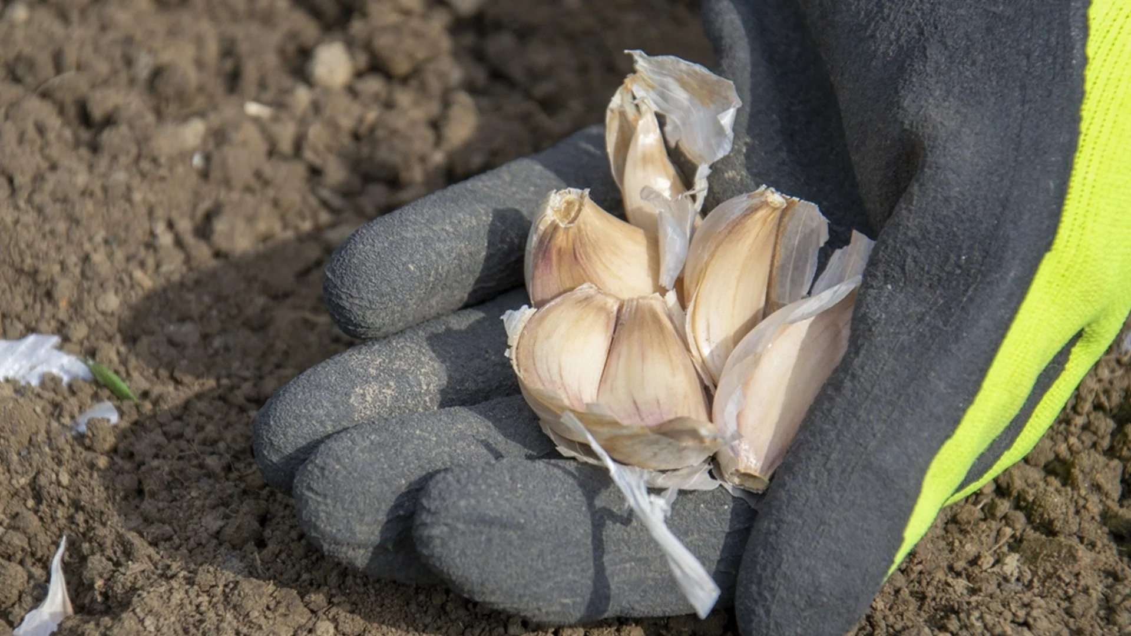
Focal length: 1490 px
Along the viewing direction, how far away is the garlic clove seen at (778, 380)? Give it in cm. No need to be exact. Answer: ~21 cm
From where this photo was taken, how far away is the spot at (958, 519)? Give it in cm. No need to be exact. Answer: ~23 cm
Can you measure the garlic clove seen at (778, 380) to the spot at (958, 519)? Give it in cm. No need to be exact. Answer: ~4 cm
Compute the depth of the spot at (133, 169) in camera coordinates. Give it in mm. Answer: ~285 mm
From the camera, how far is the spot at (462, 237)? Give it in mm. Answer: ~235 mm
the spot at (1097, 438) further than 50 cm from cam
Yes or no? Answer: no
